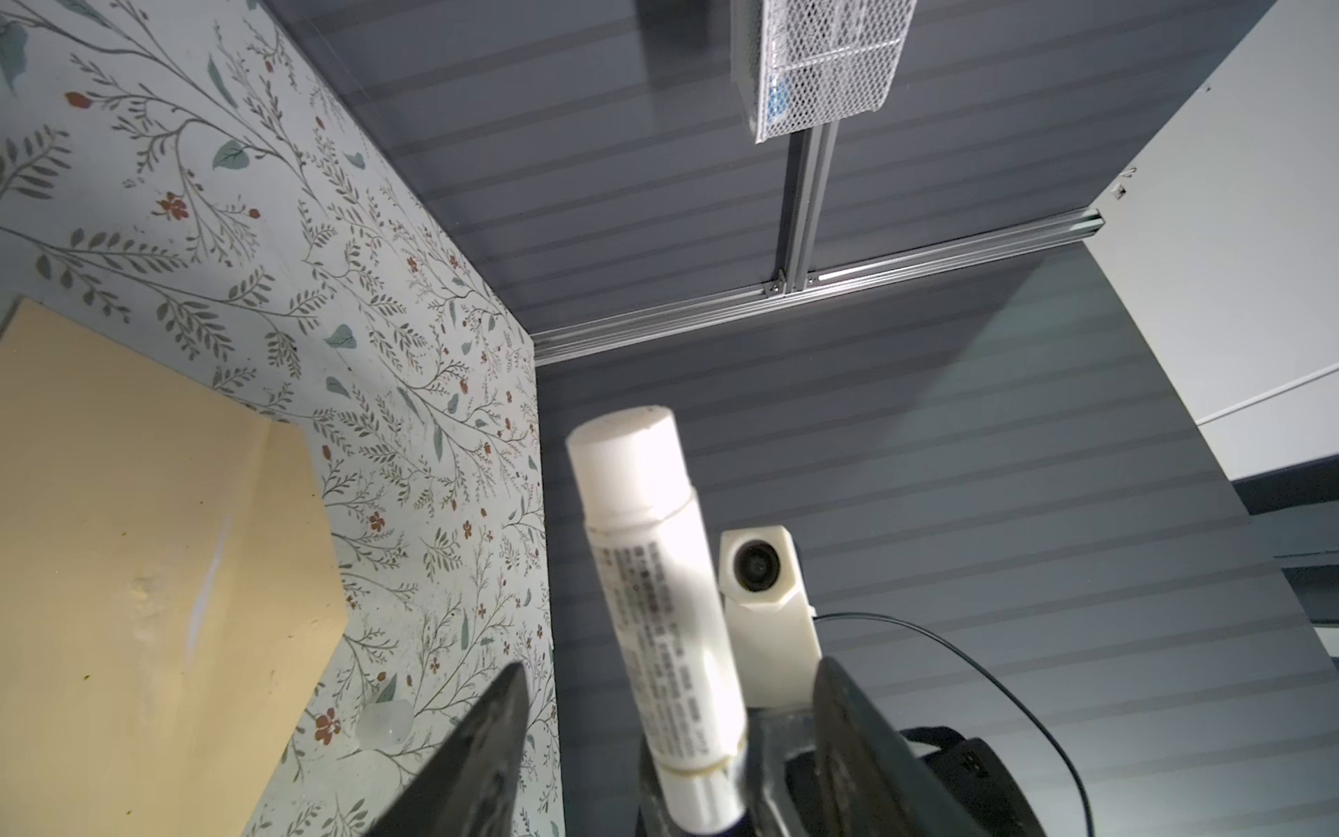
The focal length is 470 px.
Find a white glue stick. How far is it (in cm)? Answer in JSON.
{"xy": [662, 652], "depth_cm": 9.6}
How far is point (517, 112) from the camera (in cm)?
47.5
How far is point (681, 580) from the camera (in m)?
0.09
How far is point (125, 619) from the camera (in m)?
0.20
